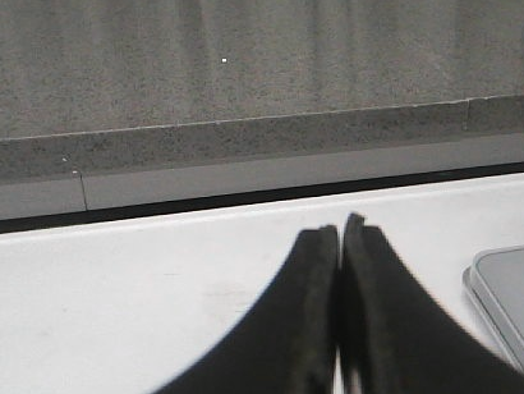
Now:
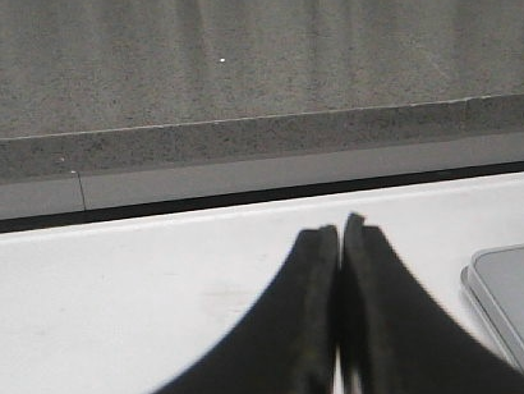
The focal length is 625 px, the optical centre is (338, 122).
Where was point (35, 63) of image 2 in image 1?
[36, 63]
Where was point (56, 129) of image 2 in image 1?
[58, 130]
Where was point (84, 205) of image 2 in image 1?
[86, 205]
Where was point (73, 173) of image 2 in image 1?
[75, 173]
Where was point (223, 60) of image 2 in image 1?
[224, 61]
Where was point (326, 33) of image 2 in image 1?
[328, 34]
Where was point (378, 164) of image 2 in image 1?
[380, 164]
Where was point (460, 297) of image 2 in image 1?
[462, 298]
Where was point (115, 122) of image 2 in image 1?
[117, 122]
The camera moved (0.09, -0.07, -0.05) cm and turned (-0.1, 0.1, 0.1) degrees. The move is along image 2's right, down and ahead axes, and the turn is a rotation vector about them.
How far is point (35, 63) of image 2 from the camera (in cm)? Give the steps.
Match in image 1: (36, 63)
Lens distortion: small
With the camera's turn undone = (36, 63) rotated by (0.1, -0.1, -0.1) degrees = (34, 62)
Shift in x = 34 − 35 = -1 px, too small to triangulate
Depth ≈ 70.0 cm
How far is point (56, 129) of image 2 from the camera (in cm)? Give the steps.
Match in image 1: (58, 130)
Lens distortion: small
With the camera's turn undone = (58, 130) rotated by (0.1, -0.1, -0.1) degrees = (57, 129)
Shift in x = 57 − 56 = 1 px, too small to triangulate
Depth ≈ 55.5 cm
